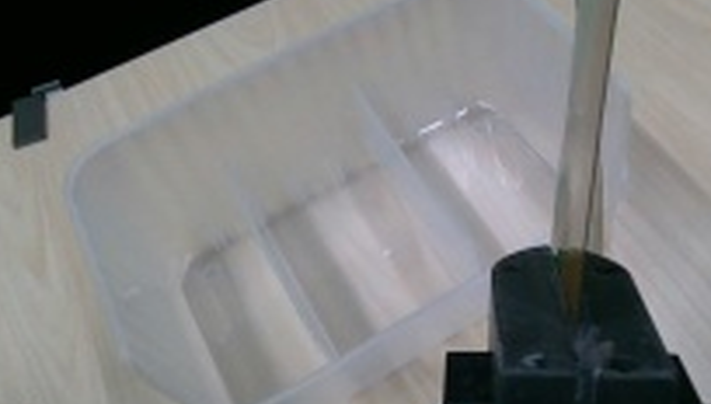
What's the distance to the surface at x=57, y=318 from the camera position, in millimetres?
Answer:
~437 millimetres.
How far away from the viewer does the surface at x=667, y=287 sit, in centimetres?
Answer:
~35.7 centimetres.
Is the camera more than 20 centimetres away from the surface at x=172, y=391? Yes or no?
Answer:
Yes.
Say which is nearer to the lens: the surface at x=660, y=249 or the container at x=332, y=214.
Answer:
The surface at x=660, y=249.
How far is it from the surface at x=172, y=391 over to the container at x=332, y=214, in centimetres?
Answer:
~14.8 centimetres.
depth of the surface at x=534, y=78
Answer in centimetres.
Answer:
~40.0 centimetres.
